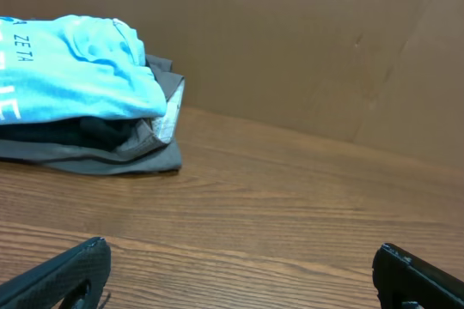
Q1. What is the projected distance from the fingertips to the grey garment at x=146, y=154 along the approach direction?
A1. 25.4 cm.

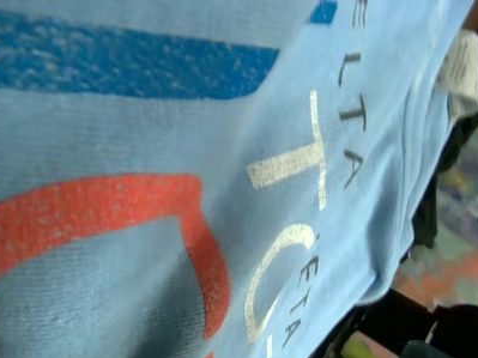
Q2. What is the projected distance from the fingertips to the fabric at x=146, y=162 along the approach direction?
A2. 0.6 cm.

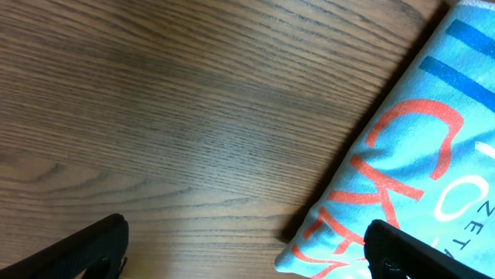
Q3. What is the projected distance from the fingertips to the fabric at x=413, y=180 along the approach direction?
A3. 6.8 cm.

